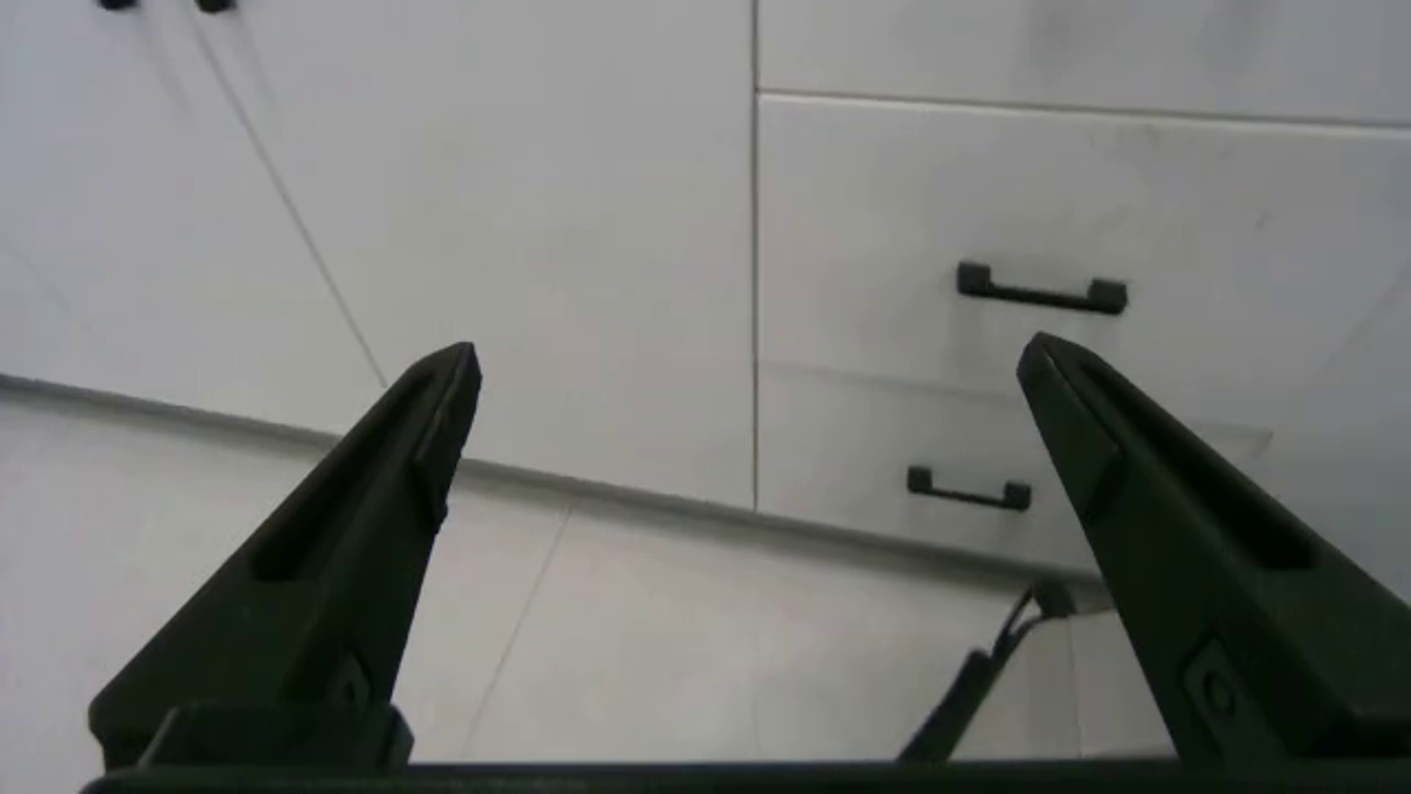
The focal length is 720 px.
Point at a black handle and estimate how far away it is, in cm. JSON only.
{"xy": [1105, 298], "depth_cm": 43.6}
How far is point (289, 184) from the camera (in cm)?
52.5
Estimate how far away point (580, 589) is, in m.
0.726
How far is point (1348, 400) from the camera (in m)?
0.462
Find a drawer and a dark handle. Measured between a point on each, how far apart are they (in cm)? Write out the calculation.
Drawer: at (1242, 217), depth ≈ 39.6 cm
Dark handle: at (1017, 497), depth ≈ 57.6 cm
Gap across the image ≈ 18.4 cm
Depth gap = 57.6 - 39.6 = 18.0 cm
Total distance = sqrt(gap across the image^2 + depth gap^2) = sqrt(18.4^2 + 18.0^2) = 25.7 cm
